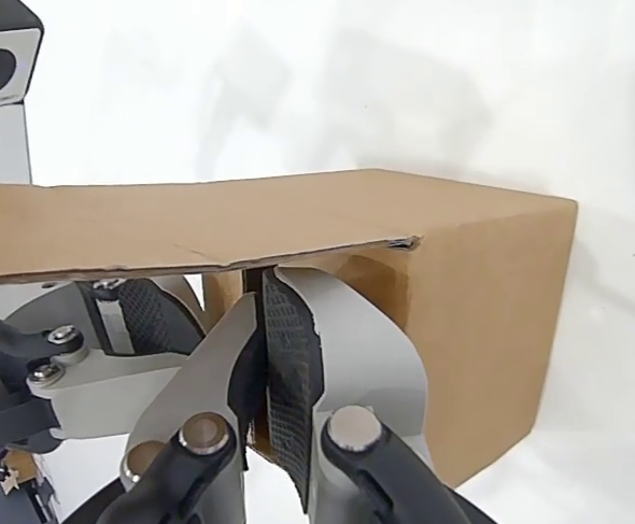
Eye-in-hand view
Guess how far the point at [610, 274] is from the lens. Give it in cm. About 15.1 cm
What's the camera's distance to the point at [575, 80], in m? About 0.151 m
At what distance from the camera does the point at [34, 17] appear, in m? About 0.173 m
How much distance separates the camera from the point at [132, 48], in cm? About 34.3 cm
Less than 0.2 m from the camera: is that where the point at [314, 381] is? Yes
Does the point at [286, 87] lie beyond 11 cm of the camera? Yes
